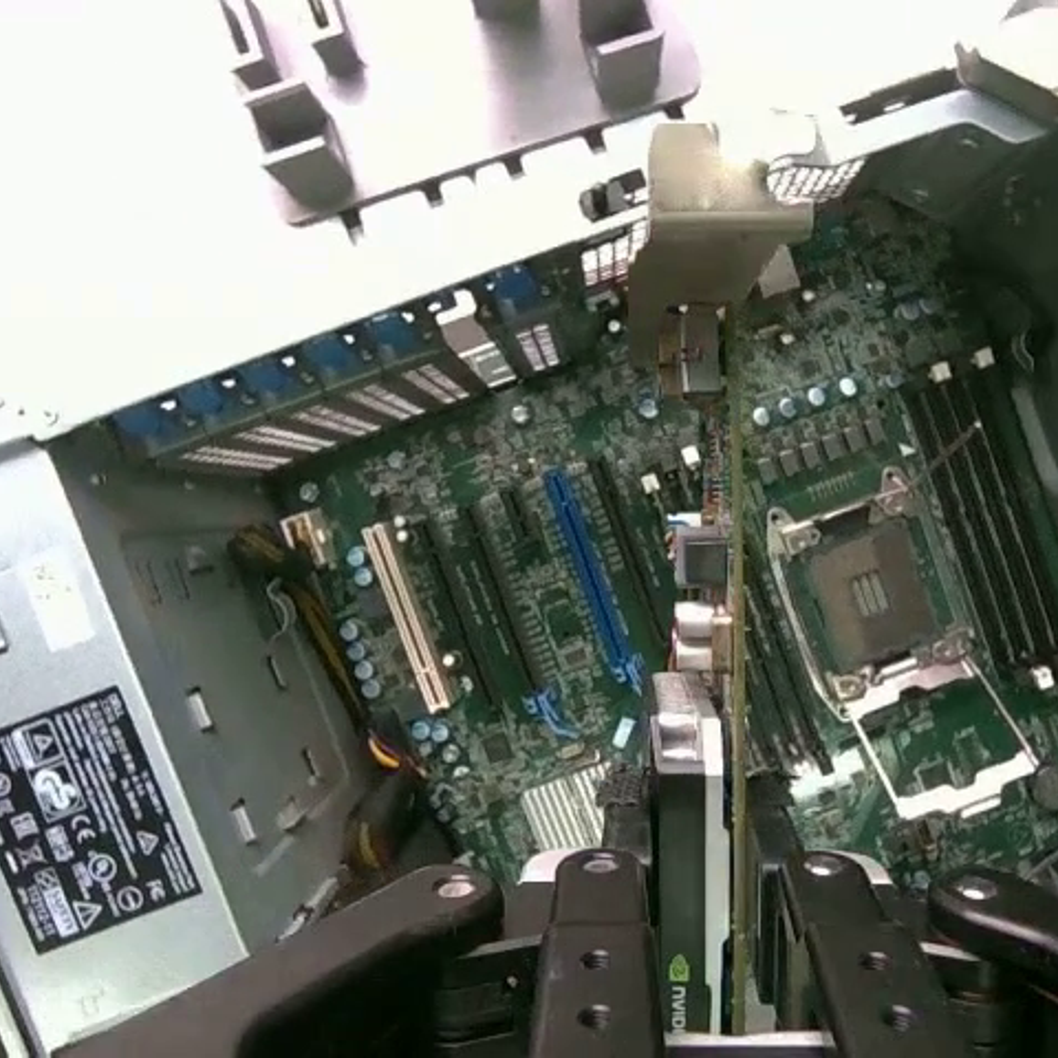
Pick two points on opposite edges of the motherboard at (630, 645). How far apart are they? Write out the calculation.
True size ≈ 30.7 cm
Endpoints: (405, 729), (1041, 493)
Size in the image = √((1041 − 405)² + (729 − 493)²) = 678 px
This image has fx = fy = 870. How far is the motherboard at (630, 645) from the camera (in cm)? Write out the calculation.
Depth = focal length × true size / size in the image = 870 × 30.7 / 678 = 39.4 cm
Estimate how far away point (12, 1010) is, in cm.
24.5
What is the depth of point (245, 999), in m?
0.079
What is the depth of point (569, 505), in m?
0.379
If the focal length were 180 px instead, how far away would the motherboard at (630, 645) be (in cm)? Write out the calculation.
Depth = focal length × true size / size in the image = 180 × 30.7 / 678 = 8.2 cm
